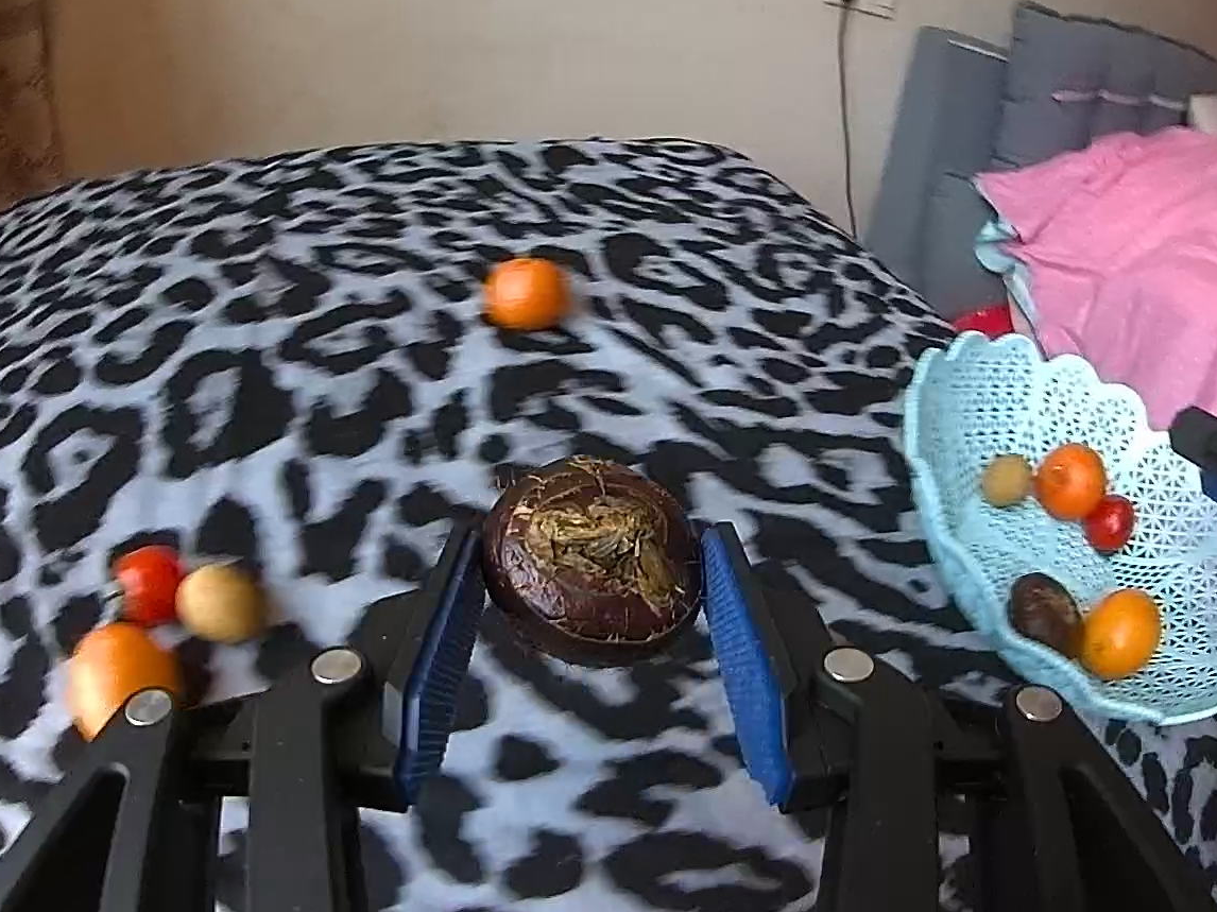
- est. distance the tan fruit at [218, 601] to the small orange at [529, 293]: 20 cm
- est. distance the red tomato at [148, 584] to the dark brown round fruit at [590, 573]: 17 cm
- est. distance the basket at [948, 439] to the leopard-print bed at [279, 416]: 31 cm
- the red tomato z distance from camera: 17 cm
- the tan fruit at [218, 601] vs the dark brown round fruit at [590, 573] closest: the dark brown round fruit
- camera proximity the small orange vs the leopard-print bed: the leopard-print bed
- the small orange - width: 4 cm
